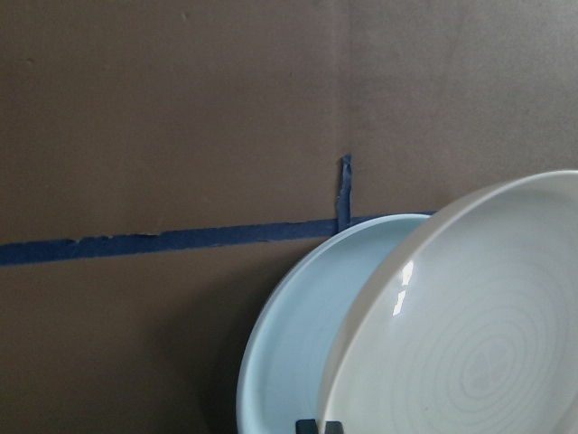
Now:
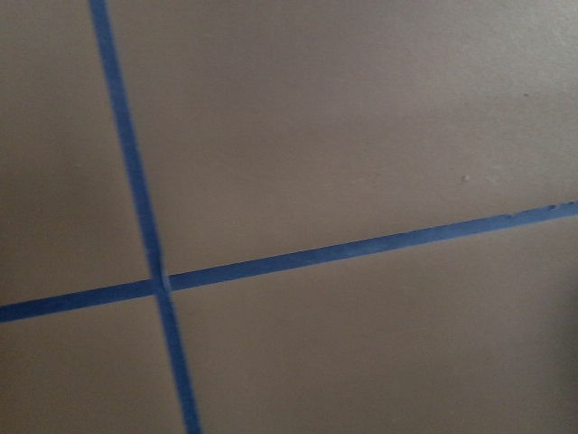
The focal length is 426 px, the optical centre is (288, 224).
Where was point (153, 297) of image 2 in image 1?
out of view
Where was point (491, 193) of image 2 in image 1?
out of view
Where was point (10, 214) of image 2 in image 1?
out of view
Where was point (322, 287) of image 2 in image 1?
out of view
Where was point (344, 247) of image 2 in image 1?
out of view
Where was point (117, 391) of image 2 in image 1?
out of view
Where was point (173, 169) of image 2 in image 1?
out of view
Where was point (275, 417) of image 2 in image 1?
out of view
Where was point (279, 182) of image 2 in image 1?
out of view
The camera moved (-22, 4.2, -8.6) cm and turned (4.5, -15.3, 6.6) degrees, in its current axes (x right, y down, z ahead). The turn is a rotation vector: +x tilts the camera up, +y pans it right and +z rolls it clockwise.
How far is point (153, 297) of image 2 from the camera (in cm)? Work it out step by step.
Same point in image 1: out of view, so can't triangulate
Depth ≈ 27.2 cm
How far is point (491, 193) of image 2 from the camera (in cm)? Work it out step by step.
Same point in image 1: out of view, so can't triangulate
Depth ≈ 29.7 cm
